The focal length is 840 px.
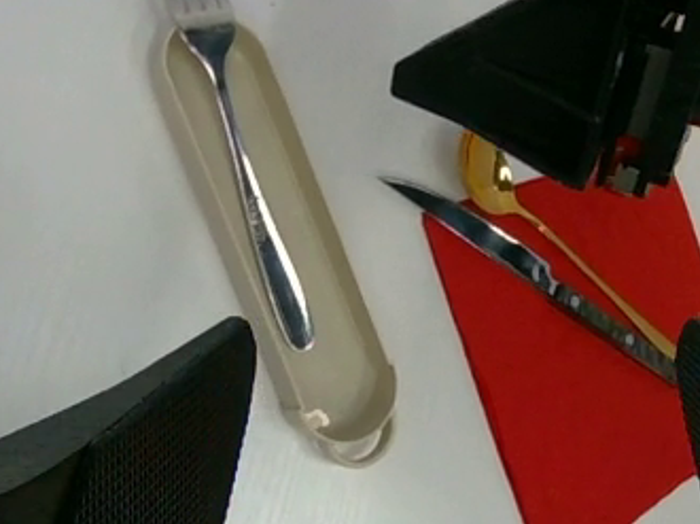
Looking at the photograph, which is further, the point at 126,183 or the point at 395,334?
the point at 395,334

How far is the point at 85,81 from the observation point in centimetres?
35.3

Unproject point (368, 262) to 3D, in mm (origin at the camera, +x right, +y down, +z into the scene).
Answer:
(10, 0, 401)

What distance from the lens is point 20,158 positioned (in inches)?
13.31

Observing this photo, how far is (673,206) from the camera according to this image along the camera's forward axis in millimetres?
504

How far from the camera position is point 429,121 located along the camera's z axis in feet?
1.41

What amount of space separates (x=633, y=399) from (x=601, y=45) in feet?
0.93

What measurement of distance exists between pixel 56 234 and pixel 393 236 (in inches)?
5.91

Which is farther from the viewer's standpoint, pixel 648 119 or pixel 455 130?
pixel 455 130

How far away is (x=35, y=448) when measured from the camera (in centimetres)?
9.8

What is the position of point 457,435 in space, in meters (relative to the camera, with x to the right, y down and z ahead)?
(0.053, 0.086, 0.410)

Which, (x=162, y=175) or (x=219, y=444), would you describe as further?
(x=162, y=175)

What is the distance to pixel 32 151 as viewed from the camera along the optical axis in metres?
0.34

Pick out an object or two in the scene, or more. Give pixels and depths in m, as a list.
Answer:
- pale translucent beige oblong sleeve (348,391): 0.382 m
- slim shiny silver metal fork (249,189): 0.372 m
- gold metal spoon (484,175): 0.420 m

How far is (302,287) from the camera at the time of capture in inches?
14.90

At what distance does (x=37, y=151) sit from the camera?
1.119 ft

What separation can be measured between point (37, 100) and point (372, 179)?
0.15 metres

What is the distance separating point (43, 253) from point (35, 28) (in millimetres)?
89
